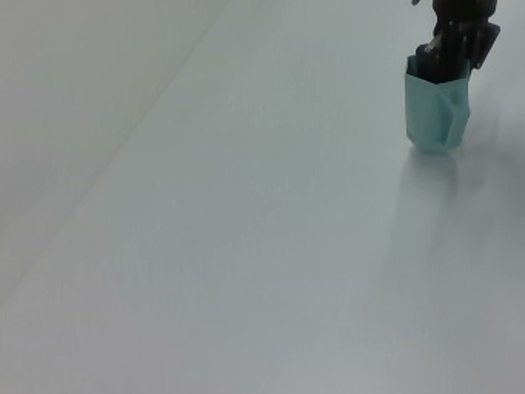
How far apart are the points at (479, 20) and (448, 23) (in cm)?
5.5
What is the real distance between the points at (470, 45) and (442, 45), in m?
0.038
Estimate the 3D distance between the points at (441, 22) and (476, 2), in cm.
4.9
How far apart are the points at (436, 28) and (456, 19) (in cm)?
2.6
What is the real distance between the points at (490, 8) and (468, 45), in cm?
6.4
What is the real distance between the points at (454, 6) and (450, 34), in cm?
3.6
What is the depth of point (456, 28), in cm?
110.8
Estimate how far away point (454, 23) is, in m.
1.102
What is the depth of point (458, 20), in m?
1.103
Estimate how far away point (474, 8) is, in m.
1.080
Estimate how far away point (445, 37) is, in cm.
110.6
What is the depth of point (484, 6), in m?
1.082
